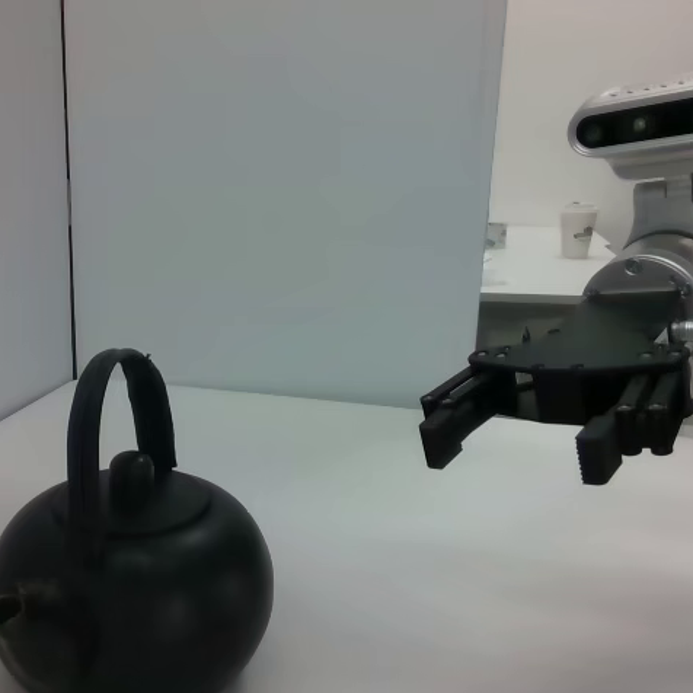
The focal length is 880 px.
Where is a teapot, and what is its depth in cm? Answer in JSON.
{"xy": [128, 578], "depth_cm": 36.7}
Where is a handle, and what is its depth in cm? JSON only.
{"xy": [149, 399], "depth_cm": 43.1}
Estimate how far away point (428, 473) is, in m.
0.675
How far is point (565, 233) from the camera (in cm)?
179.6
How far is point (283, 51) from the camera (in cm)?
77.2
